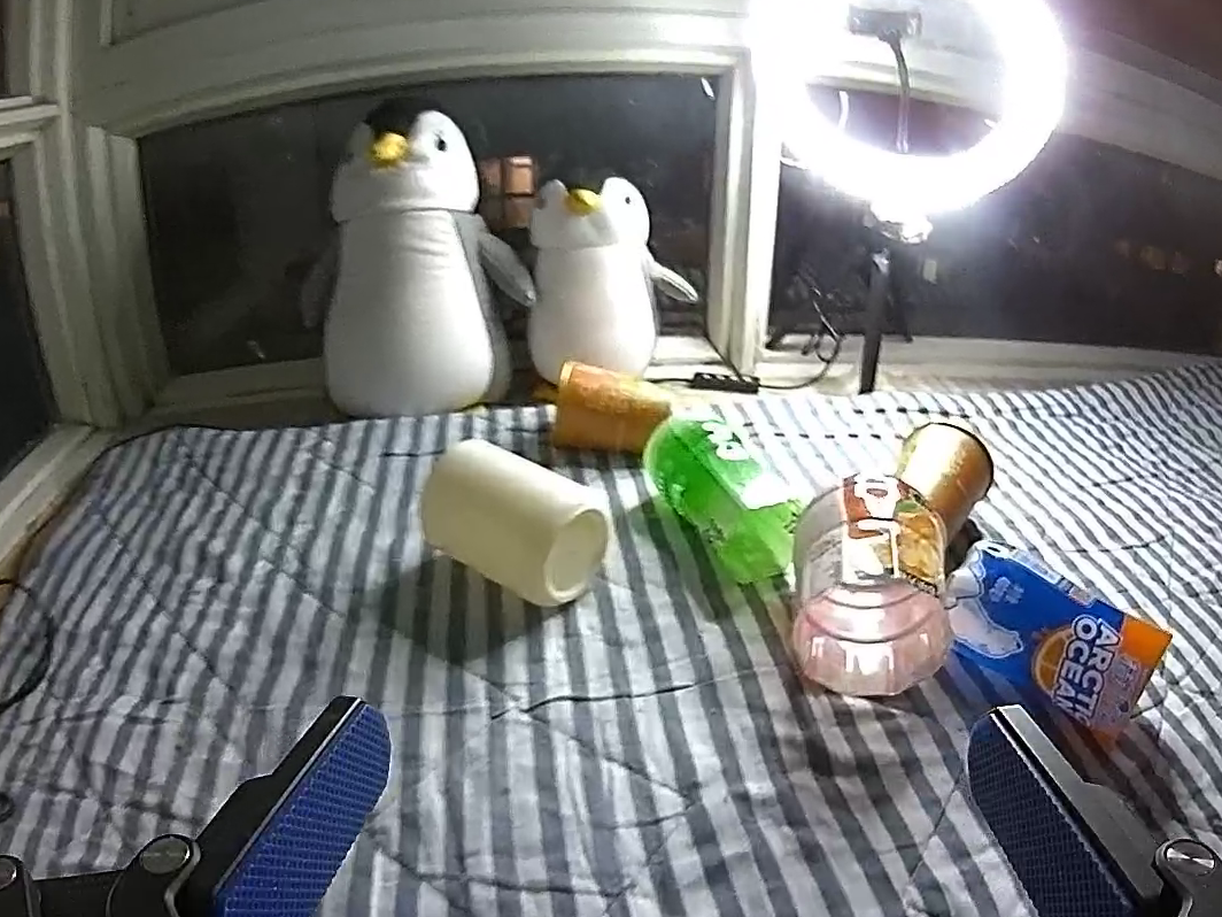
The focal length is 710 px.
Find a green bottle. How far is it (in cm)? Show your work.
Position in the image: (725, 491)
Edge pixels: (692, 528), (763, 463)
Size in the image = √((763 − 692)² + (528 − 463)²) = 96 px
Actual size ≈ 6.0 cm
Distance = focal length × actual size / size in the image = 710 × 6.0 / 96 = 44.4 cm
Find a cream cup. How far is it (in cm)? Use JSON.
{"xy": [518, 528], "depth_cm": 38.6}
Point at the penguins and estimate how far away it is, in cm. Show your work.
Position in the image: (593, 302)
Edge pixels: (535, 283), (678, 274)
Size in the image = √((678 − 535)² + (283 − 274)²) = 143 px
Actual size ≈ 13.6 cm
Distance = focal length × actual size / size in the image = 710 × 13.6 / 143 = 67.5 cm
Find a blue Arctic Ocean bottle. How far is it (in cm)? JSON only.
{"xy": [1064, 637], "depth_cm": 32.1}
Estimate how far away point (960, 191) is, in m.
0.580
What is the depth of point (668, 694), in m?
0.359
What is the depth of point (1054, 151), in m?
0.726
